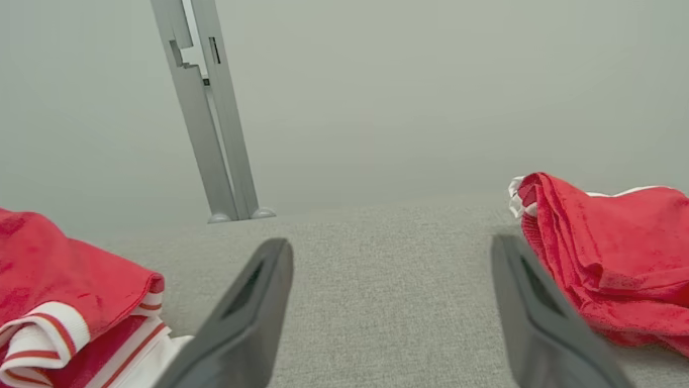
pixel <367, 362> depth from viewpoint (cm) ... 27.8
range pixel <270, 72> to pixel <363, 50> (cm) ... 13.4
greater camera distance (pixel <270, 72>, pixel <561, 264>) ... pixel <270, 72>
depth of pixel <385, 369> (cm) ... 27.2
